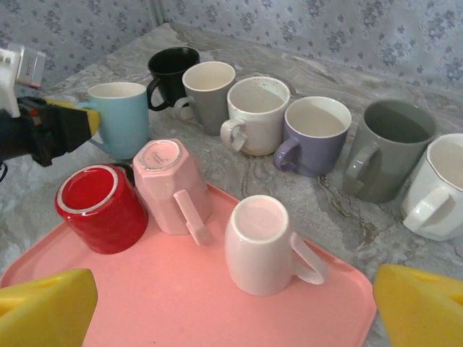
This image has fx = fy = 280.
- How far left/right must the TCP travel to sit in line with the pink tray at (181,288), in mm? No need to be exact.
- From here, 60 mm left.
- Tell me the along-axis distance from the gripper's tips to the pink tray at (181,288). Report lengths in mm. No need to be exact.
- Around 170 mm forward.
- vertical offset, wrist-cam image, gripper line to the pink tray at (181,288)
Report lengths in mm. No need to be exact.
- Approximately 188 mm down.
